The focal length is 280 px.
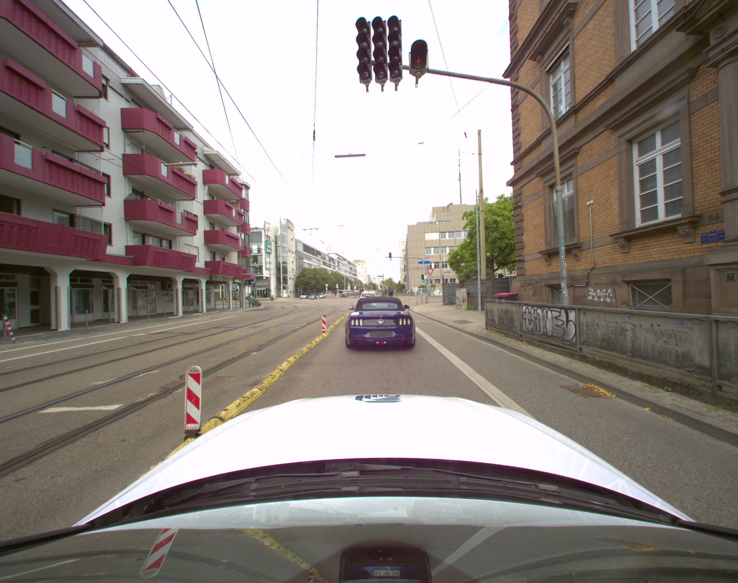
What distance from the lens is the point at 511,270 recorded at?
16.1m

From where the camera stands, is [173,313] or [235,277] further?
[235,277]

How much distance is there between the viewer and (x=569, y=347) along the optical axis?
219 inches

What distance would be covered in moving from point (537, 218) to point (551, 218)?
0.76m

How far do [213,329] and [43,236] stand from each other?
752 cm

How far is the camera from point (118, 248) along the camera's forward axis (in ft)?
53.8

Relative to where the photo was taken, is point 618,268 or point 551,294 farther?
point 551,294

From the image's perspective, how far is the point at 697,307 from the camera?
5.54 m

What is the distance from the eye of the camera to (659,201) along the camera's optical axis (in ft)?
21.7

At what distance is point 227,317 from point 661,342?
70.8 ft

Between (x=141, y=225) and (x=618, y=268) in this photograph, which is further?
(x=141, y=225)

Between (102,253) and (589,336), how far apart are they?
1998 centimetres

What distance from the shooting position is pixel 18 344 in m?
10.4

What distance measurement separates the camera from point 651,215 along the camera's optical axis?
695cm

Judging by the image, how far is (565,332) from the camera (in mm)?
5739

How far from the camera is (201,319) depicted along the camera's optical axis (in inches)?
747

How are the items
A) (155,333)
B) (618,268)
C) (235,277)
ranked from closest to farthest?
(618,268), (155,333), (235,277)

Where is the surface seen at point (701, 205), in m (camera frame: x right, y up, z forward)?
(6.68, 1.69, 5.63)

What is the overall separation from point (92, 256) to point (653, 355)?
20386mm

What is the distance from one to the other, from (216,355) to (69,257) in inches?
482

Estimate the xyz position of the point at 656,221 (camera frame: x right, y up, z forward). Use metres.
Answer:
(6.86, 1.64, 6.70)

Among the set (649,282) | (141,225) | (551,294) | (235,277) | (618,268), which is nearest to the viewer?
(649,282)

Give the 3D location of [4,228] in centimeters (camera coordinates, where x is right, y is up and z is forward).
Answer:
(-1359, 224, 1016)
